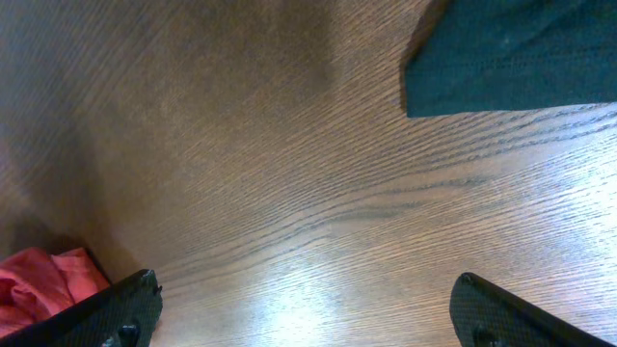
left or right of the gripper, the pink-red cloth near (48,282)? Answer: The answer is left.
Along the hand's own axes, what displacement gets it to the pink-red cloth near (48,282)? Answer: Go 255 mm left, 155 mm down and 159 mm forward.
